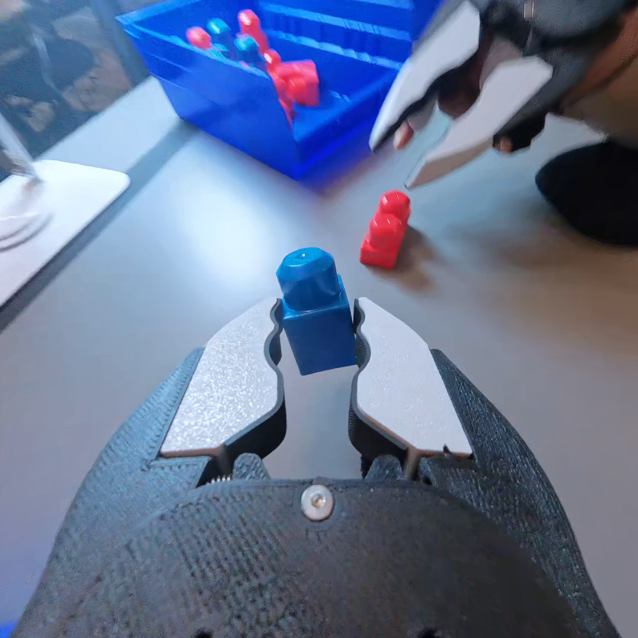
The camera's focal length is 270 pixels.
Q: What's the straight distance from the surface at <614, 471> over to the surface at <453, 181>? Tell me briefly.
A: Best guess: 28.3 centimeters.
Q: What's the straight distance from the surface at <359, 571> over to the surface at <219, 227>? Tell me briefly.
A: Best guess: 30.3 centimeters.
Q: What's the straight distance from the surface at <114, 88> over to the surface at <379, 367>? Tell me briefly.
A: Best guess: 302.3 centimeters.
